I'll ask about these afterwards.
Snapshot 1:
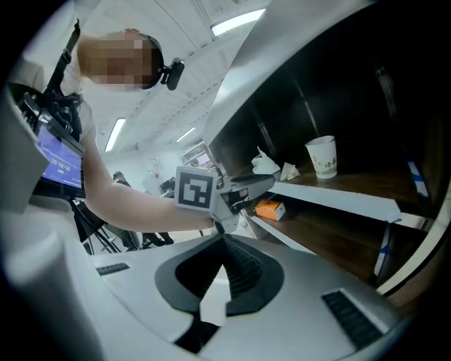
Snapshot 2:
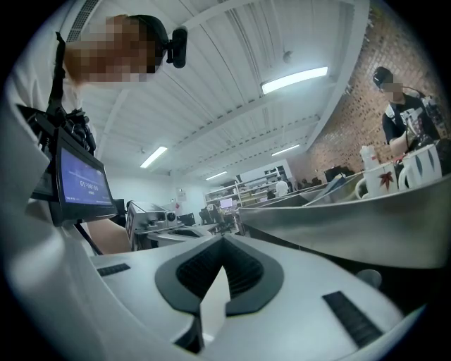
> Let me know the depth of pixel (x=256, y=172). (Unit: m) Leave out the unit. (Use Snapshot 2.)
3.85
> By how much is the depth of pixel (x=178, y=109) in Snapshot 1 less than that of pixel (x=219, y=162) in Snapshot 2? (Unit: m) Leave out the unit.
1.29
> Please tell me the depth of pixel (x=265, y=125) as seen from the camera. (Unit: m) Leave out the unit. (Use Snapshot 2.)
2.56
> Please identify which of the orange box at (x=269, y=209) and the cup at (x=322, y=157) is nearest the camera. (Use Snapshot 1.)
cup
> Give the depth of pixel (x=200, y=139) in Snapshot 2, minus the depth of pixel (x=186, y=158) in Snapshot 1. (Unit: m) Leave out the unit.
-1.45
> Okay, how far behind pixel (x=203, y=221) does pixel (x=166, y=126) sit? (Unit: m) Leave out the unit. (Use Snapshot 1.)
3.04
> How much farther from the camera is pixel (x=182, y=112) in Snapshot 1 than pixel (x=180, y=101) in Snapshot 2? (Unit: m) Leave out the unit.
1.48
